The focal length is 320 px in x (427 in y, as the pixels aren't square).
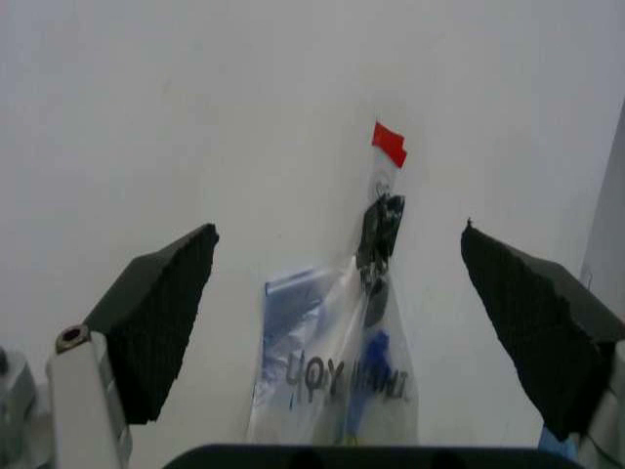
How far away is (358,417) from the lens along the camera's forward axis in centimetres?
44.8

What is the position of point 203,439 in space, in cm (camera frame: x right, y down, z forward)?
(-13.2, 18.7, 39.1)

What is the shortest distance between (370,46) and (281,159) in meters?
0.17

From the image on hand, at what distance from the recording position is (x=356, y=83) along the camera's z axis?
42.1cm

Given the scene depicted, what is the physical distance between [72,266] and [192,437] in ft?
0.65

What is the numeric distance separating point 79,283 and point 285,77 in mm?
282

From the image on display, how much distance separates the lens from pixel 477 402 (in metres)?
0.57

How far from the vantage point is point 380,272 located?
1.433 ft

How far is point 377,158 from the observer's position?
1.455ft

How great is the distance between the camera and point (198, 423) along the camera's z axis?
0.38m

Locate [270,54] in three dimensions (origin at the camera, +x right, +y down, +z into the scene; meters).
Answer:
(-0.047, -0.163, 0.374)

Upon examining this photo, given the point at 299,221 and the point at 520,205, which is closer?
the point at 299,221

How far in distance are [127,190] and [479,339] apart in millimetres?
565

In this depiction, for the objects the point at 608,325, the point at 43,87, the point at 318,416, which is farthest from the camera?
the point at 318,416

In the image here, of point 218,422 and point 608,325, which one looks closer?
point 608,325

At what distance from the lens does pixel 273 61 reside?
1.233ft

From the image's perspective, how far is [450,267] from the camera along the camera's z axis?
1.687 ft

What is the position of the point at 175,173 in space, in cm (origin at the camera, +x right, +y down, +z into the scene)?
(-14.9, -5.3, 34.8)

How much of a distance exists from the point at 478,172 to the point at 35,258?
591 mm

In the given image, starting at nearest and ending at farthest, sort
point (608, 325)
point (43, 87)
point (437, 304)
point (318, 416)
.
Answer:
point (608, 325), point (43, 87), point (318, 416), point (437, 304)

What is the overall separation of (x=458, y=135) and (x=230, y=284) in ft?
1.26

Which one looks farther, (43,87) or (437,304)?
(437,304)

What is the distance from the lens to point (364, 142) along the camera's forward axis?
43.3 centimetres
